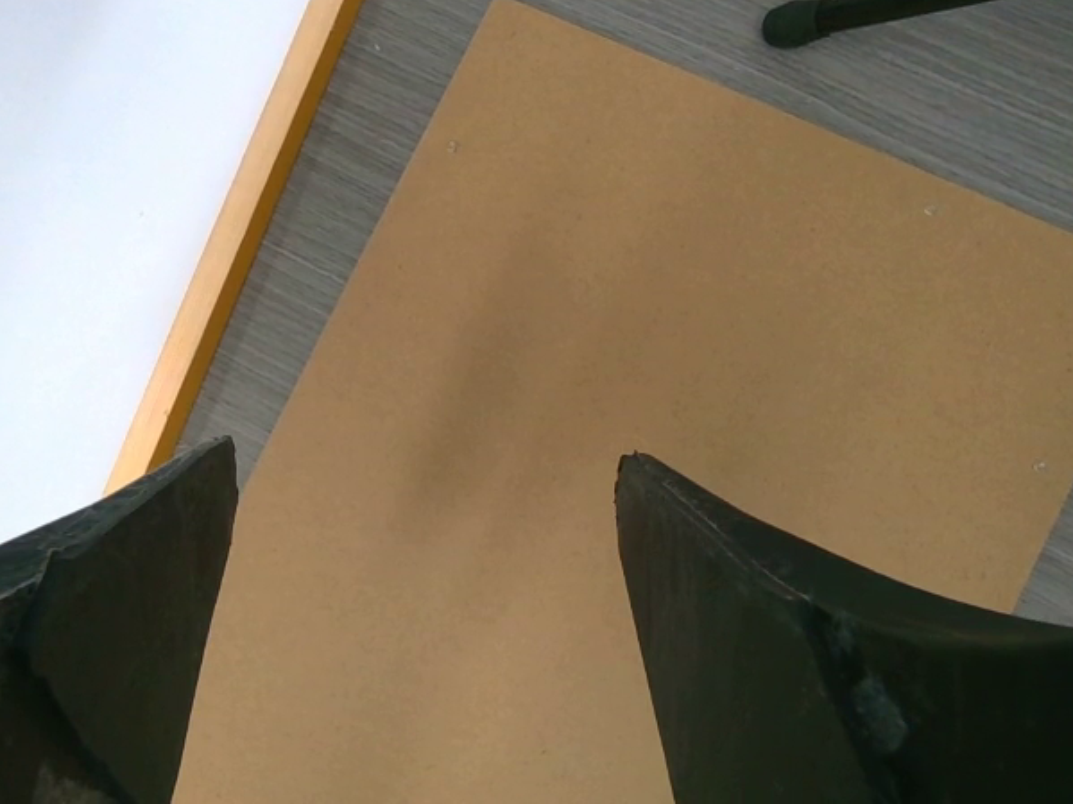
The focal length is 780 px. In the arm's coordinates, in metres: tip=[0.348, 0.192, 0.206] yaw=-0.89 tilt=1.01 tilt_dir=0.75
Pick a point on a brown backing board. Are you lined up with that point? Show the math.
Brown backing board: at (669, 280)
Spot straight below the gripper: (476, 471)
Error right in the picture ≈ 0.084 m
Error up in the picture ≈ 0.081 m
Picture right, in the arm's axes = (cos(yaw), sin(yaw)) = (cos(-0.89), sin(-0.89)) = (0.629, -0.777)
Picture up, in the arm's axes = (-sin(yaw), cos(yaw)) = (0.777, 0.629)
Move = error right × picture right + error up × picture up = 0.084 × (0.629, -0.777) + 0.081 × (0.777, 0.629) = (0.116, -0.014) m
Target = tip + move = (0.348, 0.192) + (0.116, -0.014) = (0.464, 0.178) m
Length of the move = √(0.116² + (-0.014)²) = 0.117 m
Lined up (within 0.02 m)? 0.117 ≥ 0.02, so no
